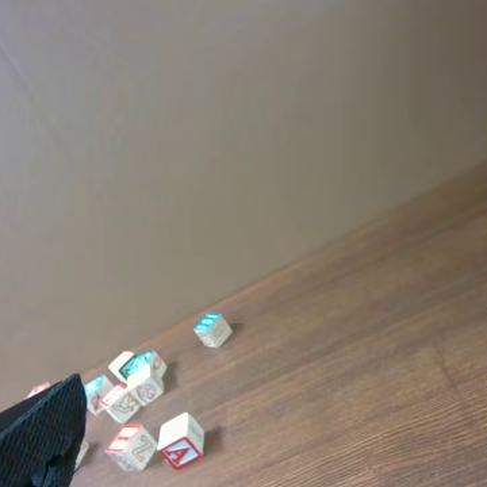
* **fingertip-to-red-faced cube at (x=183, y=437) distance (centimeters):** 32.7
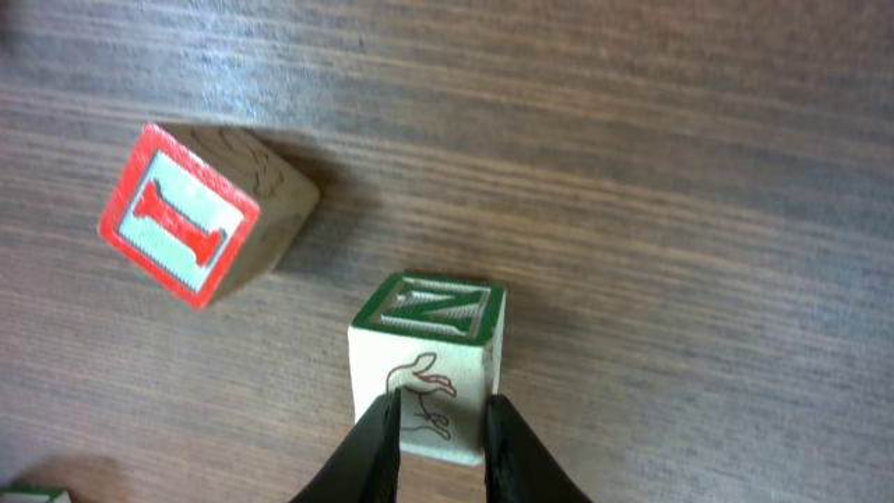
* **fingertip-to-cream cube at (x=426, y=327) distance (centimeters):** 1.9
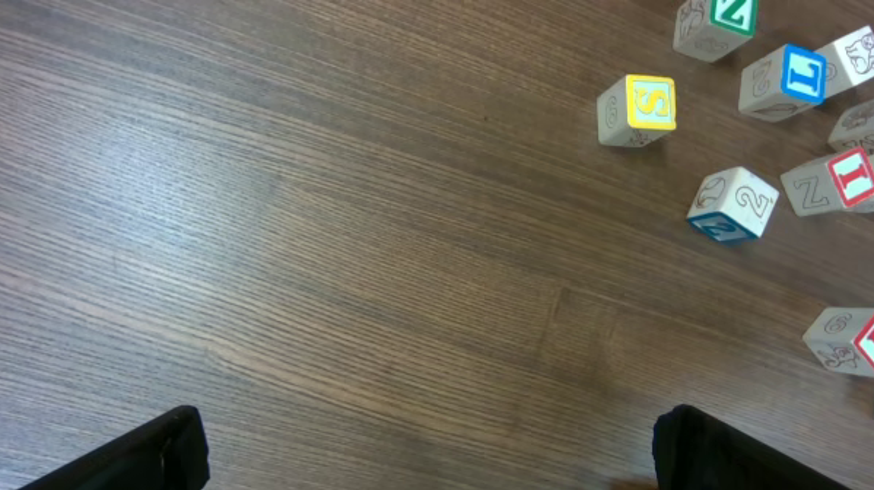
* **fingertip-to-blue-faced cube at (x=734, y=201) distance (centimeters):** 24.2
